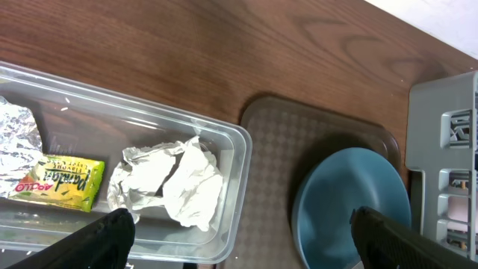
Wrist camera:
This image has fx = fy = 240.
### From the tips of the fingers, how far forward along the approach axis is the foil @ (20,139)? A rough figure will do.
about 15 cm

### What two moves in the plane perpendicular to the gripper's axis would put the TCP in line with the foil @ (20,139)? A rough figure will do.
left by 23 cm and down by 4 cm

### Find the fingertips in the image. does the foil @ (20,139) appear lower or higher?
higher

